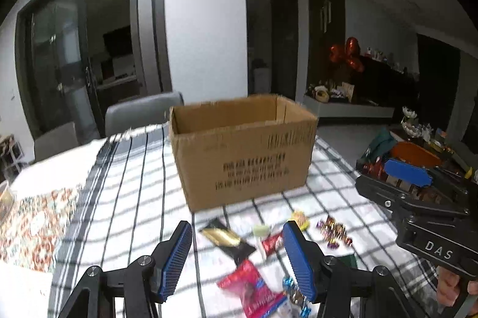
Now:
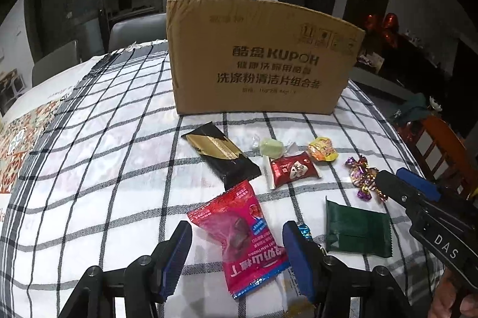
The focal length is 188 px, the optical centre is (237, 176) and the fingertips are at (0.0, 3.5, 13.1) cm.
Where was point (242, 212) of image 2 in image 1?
[249, 278]
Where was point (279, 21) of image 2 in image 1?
[251, 140]
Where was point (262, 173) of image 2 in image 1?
[257, 249]
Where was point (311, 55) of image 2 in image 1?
[279, 154]
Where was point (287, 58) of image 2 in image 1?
[262, 162]
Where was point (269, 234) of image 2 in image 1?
[266, 287]
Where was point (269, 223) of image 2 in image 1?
[266, 280]
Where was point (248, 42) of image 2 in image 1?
[232, 159]
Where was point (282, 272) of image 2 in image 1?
[279, 306]
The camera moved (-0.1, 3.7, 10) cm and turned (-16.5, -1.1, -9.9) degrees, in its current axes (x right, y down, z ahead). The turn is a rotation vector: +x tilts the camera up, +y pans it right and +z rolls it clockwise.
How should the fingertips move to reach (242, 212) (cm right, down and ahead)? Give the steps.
Same point in image 1: (249, 278)
Lens distortion: too large to triangulate
Estimated depth ≈ 13.5 cm
Right of the camera = (x - centre x) × depth / focal length = (242 - 237) × 13.5 / 188 = 0.4 cm
Down from the camera = (y - centre y) × depth / focal length = (212 - 176) × 13.5 / 188 = 2.6 cm
Offset = (right, down, depth) - fingertips = (0.4, 2.6, 13.5) - (0.0, 3.5, 13.1) = (0.4, -0.9, 0.4) cm
Is that point where the fingertips would close? maybe
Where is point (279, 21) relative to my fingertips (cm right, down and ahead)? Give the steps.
Same point in image 1: (251, 140)
Lens distortion: too large to triangulate
Estimated depth ≈ 13.7 cm
Right of the camera ≈ 4.2 cm
Down from the camera ≈ -15.6 cm
Offset = (right, down, depth) - fingertips = (4.2, -15.6, 13.7) - (0.0, 3.5, 13.1) = (4.2, -19.1, 0.6) cm
Is that point where the fingertips would close? no
